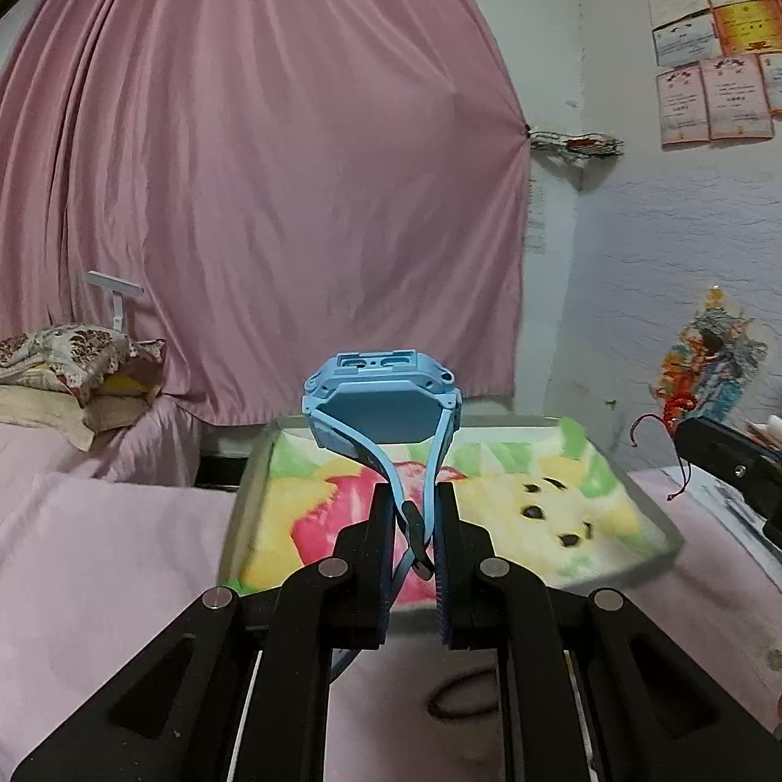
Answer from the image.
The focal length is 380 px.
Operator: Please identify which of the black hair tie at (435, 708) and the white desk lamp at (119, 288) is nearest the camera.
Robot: The black hair tie
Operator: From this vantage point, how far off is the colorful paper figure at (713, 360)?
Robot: 0.685 meters
